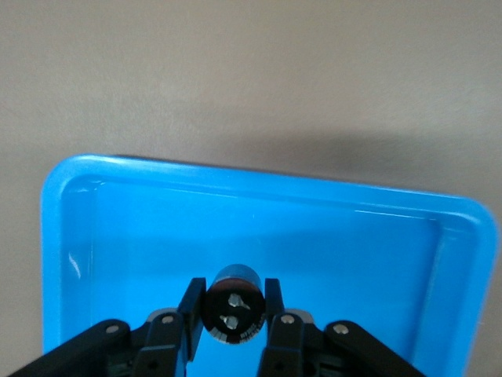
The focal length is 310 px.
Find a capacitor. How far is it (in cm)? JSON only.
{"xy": [234, 301], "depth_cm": 13.6}
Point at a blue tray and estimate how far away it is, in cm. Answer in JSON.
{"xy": [396, 262], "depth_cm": 25.4}
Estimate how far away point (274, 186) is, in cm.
21.2
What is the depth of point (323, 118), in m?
0.23
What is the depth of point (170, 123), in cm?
23.4
